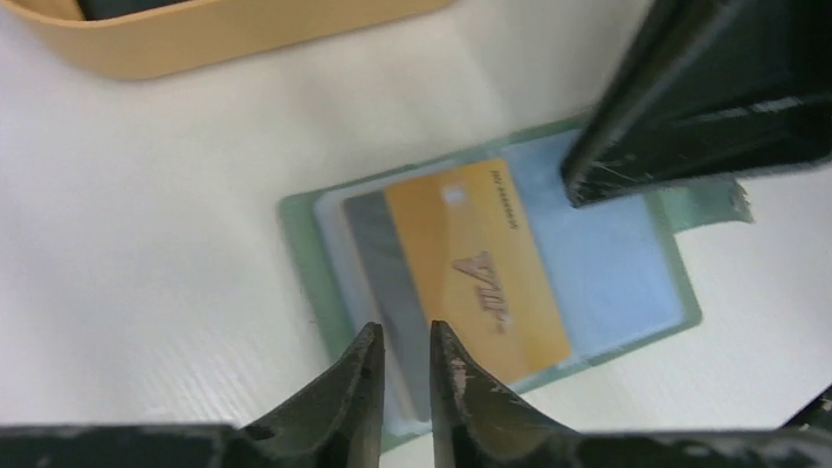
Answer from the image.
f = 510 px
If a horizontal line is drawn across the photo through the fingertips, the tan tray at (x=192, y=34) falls above it.
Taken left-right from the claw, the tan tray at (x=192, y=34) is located 7.3 centimeters to the left.
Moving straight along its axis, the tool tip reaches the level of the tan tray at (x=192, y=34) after 9.2 centimeters.
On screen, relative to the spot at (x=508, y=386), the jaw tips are higher.
